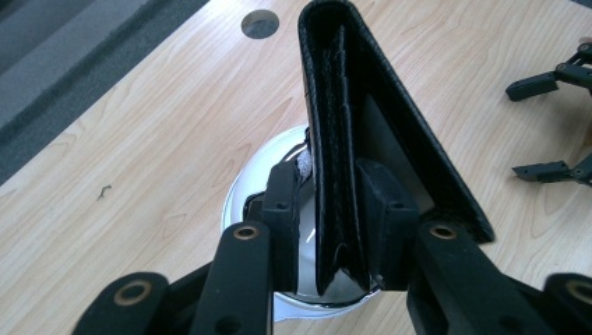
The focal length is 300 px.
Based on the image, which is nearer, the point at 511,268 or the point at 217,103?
the point at 511,268

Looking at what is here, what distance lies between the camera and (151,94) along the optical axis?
14.06 inches

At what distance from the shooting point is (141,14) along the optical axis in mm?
1169

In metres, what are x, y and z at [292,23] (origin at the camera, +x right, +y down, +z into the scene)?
(-0.005, -0.182, 0.380)

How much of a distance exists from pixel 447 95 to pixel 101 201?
0.389 metres

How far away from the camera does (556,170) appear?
261mm

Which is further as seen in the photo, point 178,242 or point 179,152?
point 179,152

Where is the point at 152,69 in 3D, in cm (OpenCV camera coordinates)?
(-17.6, -12.1, 36.9)

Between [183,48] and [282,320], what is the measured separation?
33.2 cm

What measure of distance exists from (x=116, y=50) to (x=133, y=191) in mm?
1049

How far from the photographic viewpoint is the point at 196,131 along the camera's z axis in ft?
1.104

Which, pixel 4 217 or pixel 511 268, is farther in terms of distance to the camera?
pixel 4 217

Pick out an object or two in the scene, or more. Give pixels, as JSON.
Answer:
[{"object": "black wallet", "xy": [356, 131]}]

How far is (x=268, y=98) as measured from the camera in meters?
0.345

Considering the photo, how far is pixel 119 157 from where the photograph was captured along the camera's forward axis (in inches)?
13.08

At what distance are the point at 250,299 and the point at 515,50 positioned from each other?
0.425 meters

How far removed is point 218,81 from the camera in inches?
14.07

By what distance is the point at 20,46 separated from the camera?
3.781ft
